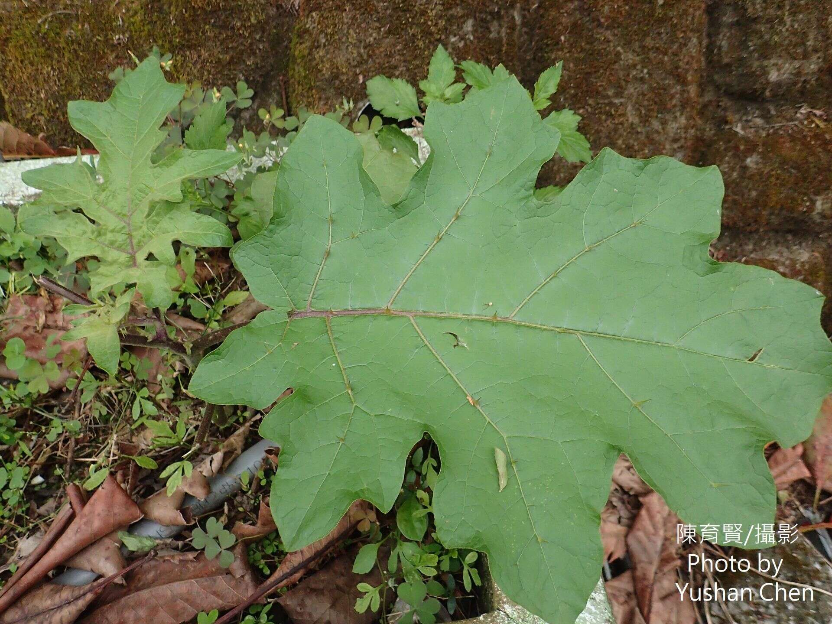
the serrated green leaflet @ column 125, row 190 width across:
10.1 centimetres
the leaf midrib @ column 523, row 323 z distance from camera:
29.1 centimetres
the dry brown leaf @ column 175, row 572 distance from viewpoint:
35.9 centimetres
